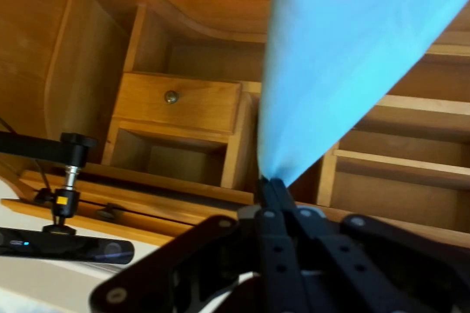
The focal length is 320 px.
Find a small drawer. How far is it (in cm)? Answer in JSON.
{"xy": [193, 103], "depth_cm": 49.8}
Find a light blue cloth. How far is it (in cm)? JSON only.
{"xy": [347, 44], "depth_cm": 14.1}
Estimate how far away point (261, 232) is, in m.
0.108
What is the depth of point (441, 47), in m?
0.518
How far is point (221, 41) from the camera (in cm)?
62.9
